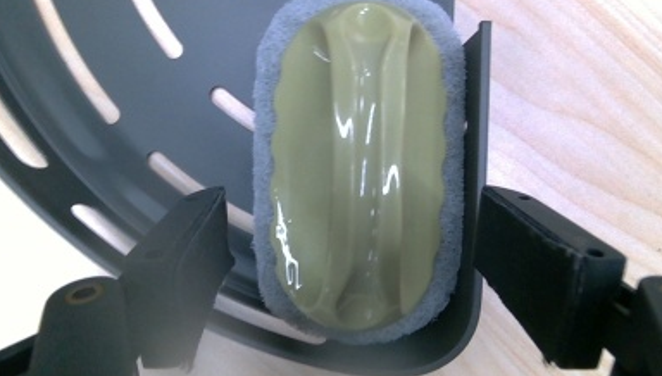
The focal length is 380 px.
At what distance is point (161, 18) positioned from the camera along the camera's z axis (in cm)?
15.9

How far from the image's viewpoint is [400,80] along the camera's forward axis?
124mm

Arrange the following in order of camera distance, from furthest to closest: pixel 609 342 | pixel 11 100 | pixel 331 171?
pixel 11 100 > pixel 331 171 > pixel 609 342

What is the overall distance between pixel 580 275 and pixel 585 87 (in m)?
0.13

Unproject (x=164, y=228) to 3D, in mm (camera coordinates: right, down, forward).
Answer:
(-35, 9, 78)

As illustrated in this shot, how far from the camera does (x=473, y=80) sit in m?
0.13

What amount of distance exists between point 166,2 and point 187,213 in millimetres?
120

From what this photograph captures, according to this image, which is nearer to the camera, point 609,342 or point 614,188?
point 609,342

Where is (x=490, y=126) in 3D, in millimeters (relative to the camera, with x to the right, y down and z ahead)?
(69, -27, 165)

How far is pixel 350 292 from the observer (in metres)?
0.13

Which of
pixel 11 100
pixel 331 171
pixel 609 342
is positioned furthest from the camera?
pixel 11 100

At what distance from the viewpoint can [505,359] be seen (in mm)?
174

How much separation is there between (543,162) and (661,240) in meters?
0.06

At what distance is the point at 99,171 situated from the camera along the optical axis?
0.16m

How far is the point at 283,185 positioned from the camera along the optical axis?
5.26 inches

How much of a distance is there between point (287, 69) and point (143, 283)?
9.0 centimetres

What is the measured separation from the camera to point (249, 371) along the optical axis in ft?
0.57

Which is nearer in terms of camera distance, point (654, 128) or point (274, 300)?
point (274, 300)

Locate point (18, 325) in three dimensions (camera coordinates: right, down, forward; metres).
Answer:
(-0.147, 0.065, 0.170)

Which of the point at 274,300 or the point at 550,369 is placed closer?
the point at 274,300

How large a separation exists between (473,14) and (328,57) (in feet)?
0.26

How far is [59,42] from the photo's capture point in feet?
0.52

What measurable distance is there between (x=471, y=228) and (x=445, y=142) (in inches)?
1.28
